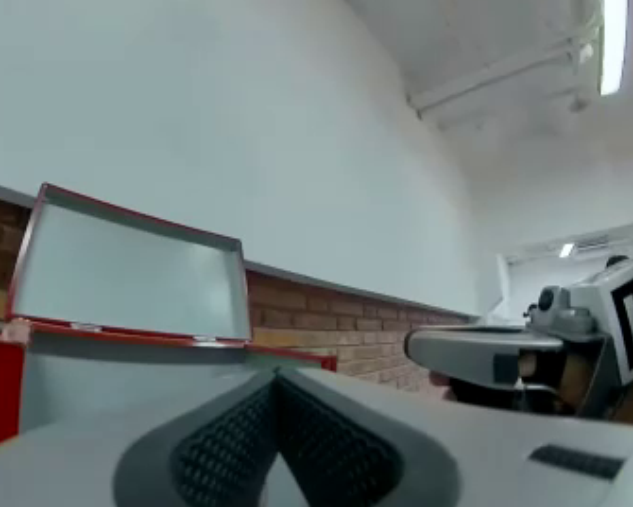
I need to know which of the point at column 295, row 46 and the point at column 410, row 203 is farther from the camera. the point at column 410, row 203
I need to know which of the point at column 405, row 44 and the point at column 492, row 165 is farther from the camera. the point at column 492, row 165
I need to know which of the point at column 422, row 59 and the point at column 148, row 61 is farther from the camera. the point at column 422, row 59
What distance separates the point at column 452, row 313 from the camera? 1.98 m
